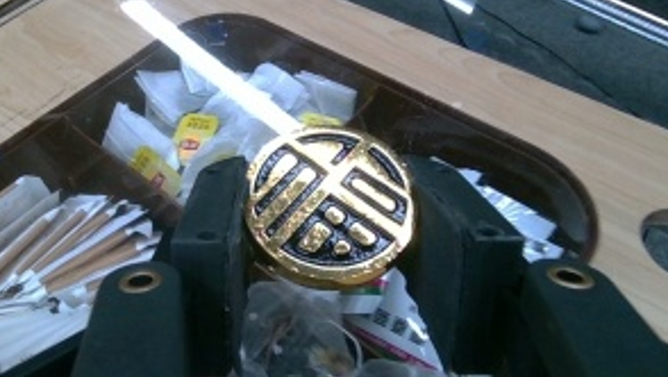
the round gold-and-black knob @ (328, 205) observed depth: 9 cm
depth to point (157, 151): 26 cm
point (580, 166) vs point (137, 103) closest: point (137, 103)
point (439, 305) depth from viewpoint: 8 cm
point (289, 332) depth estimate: 20 cm
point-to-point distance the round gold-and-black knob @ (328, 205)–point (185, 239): 3 cm
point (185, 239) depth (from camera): 7 cm
